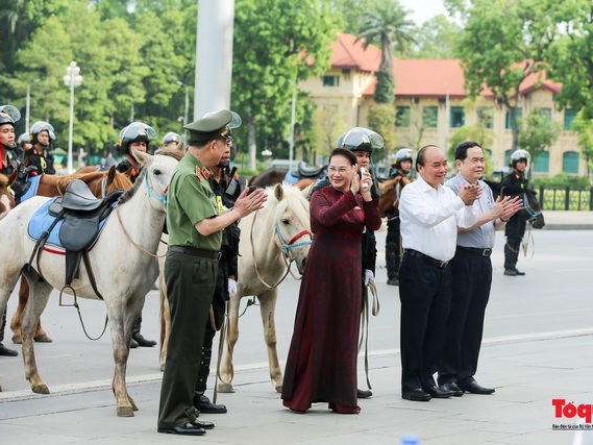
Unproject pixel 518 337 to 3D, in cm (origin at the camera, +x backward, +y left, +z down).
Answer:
(-1346, -258, 133)

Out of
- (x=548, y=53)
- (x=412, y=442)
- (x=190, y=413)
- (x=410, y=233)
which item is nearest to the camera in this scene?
(x=412, y=442)

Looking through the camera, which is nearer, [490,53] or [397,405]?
[397,405]

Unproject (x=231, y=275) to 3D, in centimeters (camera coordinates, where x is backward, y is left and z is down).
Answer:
(-844, 47, 39)

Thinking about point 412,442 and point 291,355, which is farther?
point 291,355

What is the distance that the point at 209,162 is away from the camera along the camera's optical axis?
7.61 meters

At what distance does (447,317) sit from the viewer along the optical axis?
9.15 metres

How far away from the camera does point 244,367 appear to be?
1076cm

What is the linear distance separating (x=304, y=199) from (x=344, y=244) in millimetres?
1090

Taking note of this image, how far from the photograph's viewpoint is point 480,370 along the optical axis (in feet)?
34.8

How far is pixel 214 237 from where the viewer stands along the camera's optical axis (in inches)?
297

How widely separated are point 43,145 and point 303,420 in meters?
8.25

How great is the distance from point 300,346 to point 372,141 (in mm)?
1717

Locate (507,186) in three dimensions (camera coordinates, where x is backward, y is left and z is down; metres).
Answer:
(-21.58, -3.93, -0.68)

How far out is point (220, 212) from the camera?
307 inches

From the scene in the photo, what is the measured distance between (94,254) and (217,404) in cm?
148

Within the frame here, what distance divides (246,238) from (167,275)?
2.31 meters

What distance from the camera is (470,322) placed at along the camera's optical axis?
30.9 feet

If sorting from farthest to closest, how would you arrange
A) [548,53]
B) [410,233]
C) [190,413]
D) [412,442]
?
[548,53] > [410,233] > [190,413] > [412,442]

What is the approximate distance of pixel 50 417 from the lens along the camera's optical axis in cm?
811

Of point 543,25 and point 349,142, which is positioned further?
point 543,25

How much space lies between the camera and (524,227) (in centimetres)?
2250

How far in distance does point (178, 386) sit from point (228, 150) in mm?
1690
